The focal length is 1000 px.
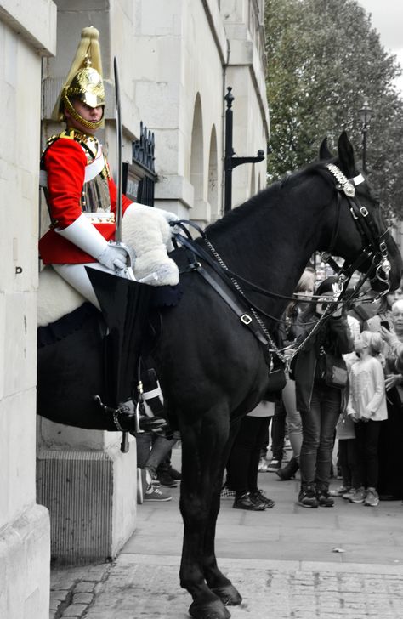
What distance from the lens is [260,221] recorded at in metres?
5.80

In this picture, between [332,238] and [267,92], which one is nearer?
[332,238]

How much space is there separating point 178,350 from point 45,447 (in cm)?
182

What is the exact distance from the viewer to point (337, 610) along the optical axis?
5.65 meters

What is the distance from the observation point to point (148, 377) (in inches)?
210

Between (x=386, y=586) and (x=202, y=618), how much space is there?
1.32 meters

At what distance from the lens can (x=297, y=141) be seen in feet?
143

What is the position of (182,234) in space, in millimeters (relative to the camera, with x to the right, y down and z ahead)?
(-111, -435, 5781)

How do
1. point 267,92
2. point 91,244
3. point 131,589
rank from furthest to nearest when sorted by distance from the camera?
point 267,92, point 131,589, point 91,244

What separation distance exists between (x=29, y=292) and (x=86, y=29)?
1710mm

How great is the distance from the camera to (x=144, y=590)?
6004 millimetres

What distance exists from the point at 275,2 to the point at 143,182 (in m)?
36.7

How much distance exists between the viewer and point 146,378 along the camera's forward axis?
17.5ft

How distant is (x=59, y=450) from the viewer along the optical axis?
6.72 m

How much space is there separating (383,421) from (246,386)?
14.9 feet

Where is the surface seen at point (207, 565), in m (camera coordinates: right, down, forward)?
(0.03, 1.50, 5.86)

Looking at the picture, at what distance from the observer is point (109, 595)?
5.92 meters

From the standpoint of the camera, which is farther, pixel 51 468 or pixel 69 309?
pixel 51 468

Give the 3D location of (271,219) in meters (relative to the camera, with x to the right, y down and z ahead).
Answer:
(0.41, -0.52, 5.81)

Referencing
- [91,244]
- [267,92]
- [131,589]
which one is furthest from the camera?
[267,92]

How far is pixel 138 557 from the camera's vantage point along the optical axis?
6746 millimetres

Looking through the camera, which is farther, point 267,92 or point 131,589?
point 267,92

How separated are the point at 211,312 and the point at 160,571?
1934mm
